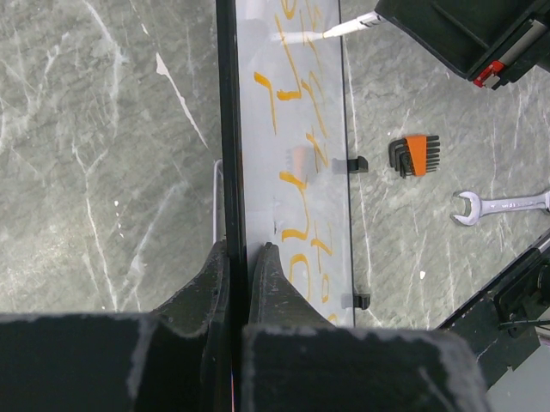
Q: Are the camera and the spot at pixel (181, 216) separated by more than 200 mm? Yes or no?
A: Yes.
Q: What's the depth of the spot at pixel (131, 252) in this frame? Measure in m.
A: Depth: 0.339 m.
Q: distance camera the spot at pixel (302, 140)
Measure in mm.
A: 205 mm.
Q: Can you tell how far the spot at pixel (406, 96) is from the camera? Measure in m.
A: I'd estimate 0.467 m.
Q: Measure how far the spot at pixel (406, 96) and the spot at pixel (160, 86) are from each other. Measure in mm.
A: Close to 298 mm.
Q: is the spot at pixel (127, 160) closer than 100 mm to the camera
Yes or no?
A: No.
